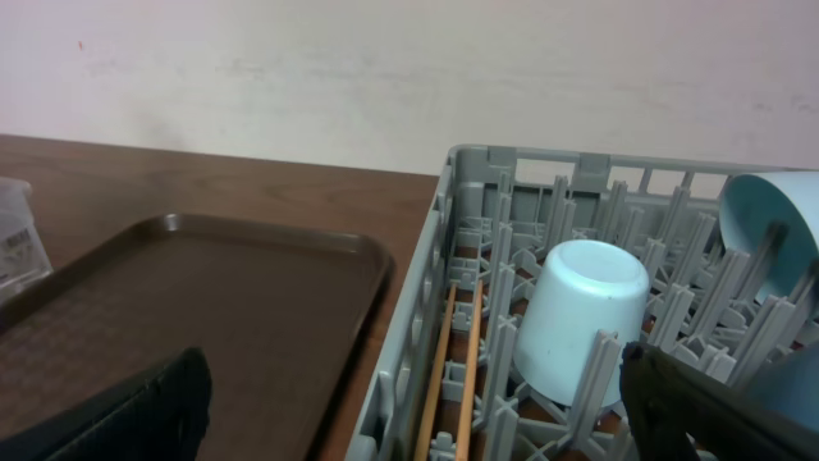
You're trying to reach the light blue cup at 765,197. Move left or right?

right

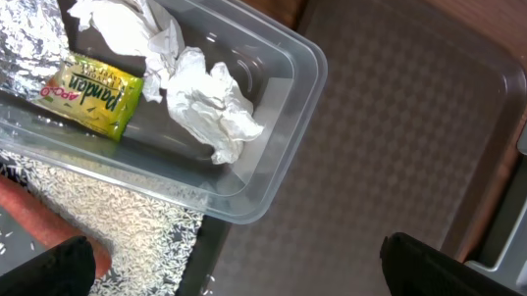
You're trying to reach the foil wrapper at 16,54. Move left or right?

left

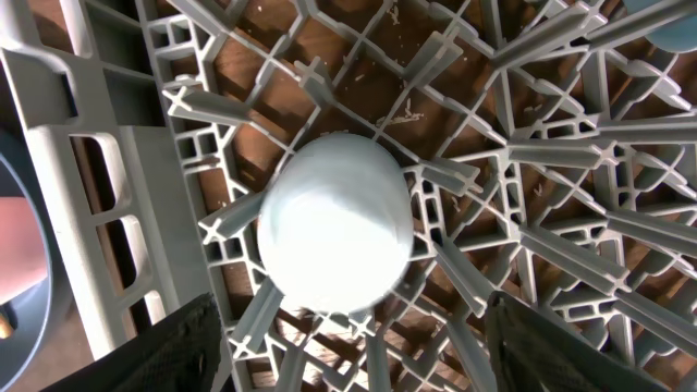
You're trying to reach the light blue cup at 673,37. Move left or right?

right

